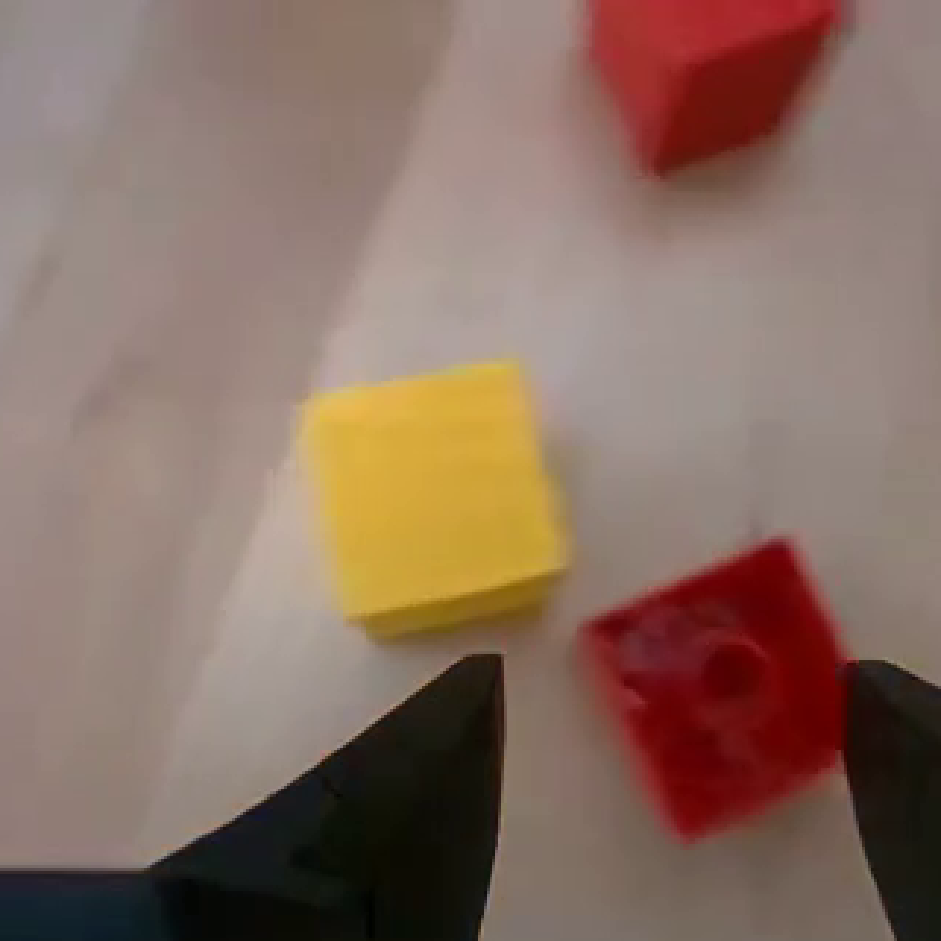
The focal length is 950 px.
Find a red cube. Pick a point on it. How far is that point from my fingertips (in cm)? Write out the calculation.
Where the fingertips would meet: at (650, 703), depth: about 11.0 cm
Red cube: at (722, 684), depth: about 12.9 cm
Forward = object depth - fingertip depth = 12.9 - 11.0 = 1.9 cm
Right of the fingertips: about 1.2 cm
Down from the fingertips: about 0.1 cm
Distance = sqrt(forward^2 + right^2 + down^2) = sqrt(1.9^2 + 1.2^2 + 0.1^2) = 2.2 cm
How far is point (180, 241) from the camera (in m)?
0.154
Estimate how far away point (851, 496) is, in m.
0.157
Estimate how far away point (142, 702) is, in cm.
14.1
